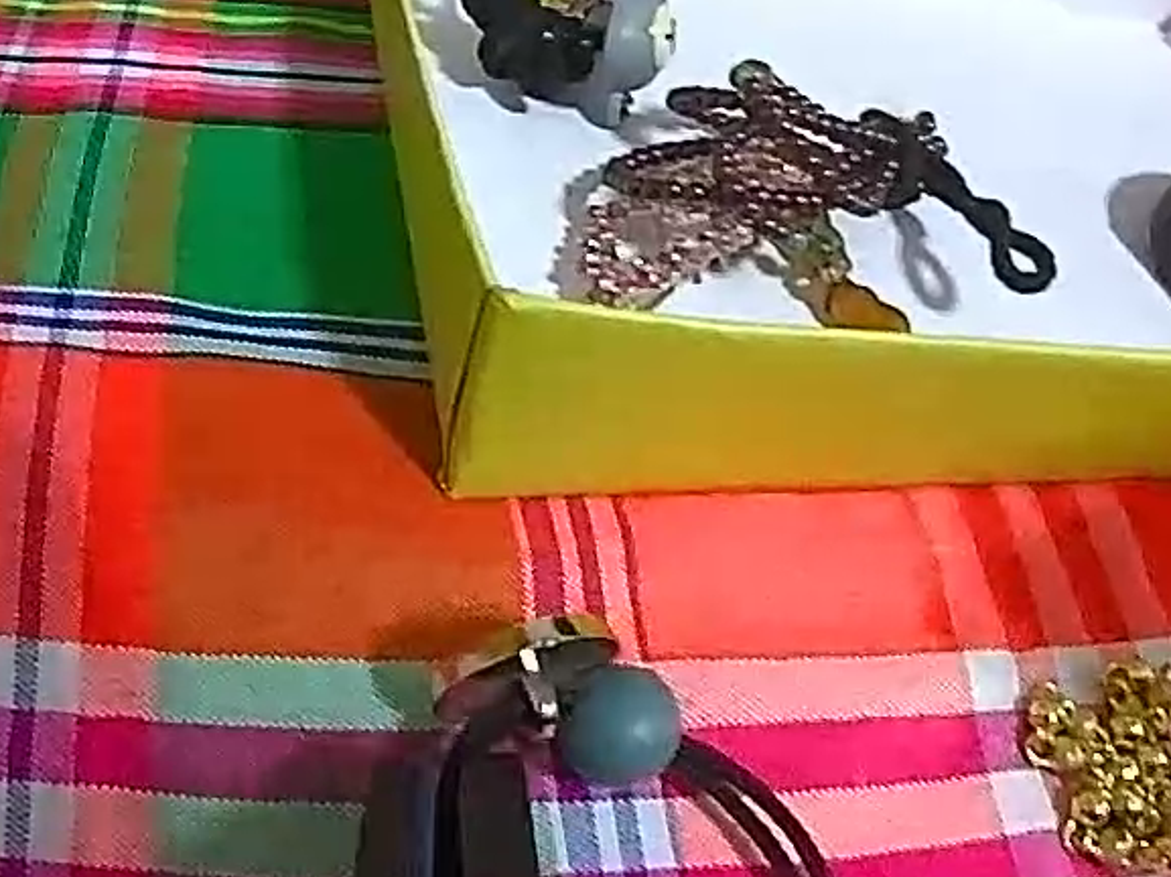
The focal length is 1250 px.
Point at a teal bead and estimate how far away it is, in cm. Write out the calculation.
Pixel: (622, 733)
Edge pixels: (559, 724), (682, 724)
Size in the image = 682 − 559 = 123 px
Real size ≈ 1.3 cm
Depth = focal length × real size ÷ size in the image = 1250 × 1.3 ÷ 123 = 13.2 cm
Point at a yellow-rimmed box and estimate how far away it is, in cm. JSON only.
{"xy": [553, 394], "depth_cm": 13.8}
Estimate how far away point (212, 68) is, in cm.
19.9
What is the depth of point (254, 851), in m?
0.12
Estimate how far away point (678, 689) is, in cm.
14.3
